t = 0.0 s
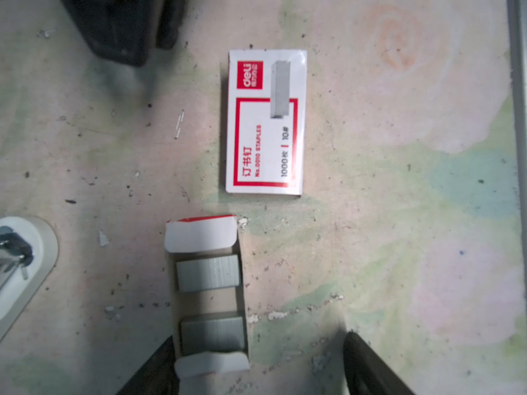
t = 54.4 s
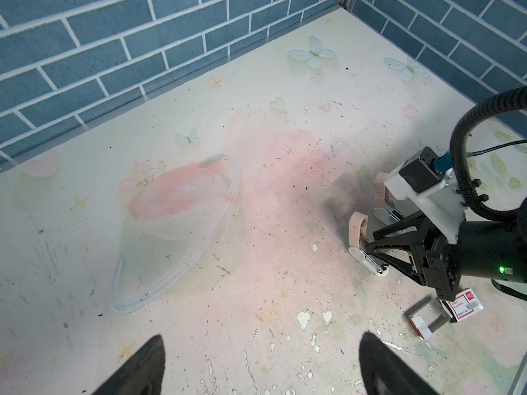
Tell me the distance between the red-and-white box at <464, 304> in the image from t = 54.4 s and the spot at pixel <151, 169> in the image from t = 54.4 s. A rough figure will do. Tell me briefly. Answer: Around 53 centimetres.
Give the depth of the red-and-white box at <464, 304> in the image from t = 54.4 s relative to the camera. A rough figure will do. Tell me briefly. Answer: Depth: 32 centimetres.
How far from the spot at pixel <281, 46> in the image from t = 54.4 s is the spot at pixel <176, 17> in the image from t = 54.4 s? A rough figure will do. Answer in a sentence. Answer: My estimate is 24 centimetres.
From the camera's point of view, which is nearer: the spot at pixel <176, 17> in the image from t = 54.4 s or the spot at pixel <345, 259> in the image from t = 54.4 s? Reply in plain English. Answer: The spot at pixel <345, 259> in the image from t = 54.4 s, by the look of it.
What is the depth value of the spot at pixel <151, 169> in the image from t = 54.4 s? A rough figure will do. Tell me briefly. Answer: 37 centimetres from the camera.
